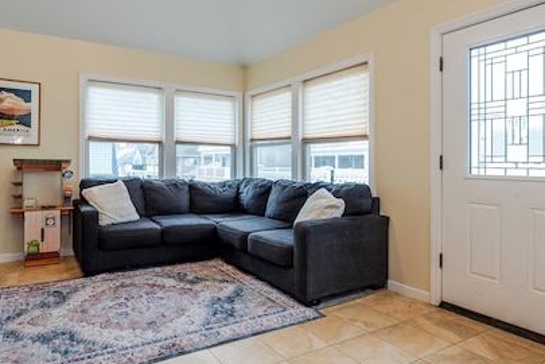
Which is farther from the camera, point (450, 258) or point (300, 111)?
point (300, 111)

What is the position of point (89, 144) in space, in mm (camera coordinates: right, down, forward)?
(-2161, -435, 3875)

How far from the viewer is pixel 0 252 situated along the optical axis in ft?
10.9

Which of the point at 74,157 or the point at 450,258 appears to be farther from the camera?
the point at 74,157

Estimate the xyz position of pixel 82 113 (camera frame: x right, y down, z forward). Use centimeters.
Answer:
(-217, -78, 374)

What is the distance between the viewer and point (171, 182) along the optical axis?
161 inches

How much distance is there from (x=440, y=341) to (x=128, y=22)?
407cm

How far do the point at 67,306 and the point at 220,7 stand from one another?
3.50 metres

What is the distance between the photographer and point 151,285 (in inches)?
116

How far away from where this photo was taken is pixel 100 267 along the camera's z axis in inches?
122

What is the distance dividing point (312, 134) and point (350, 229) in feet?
4.85

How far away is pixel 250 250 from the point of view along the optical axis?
3.12m

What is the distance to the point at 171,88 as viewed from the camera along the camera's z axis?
4.38 metres

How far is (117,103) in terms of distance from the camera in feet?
13.3

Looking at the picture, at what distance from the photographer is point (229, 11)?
4.13m

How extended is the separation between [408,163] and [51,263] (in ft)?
11.5

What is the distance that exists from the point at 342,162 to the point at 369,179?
0.47m

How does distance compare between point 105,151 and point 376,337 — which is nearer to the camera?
point 376,337

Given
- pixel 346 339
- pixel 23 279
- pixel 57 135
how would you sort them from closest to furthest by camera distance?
pixel 346 339
pixel 23 279
pixel 57 135

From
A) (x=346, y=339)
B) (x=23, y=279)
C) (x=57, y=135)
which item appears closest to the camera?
(x=346, y=339)

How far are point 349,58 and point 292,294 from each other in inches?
88.5

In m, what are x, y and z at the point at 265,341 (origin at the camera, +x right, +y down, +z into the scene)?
(-0.06, 0.95, 2.17)

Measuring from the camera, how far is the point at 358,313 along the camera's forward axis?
2690mm
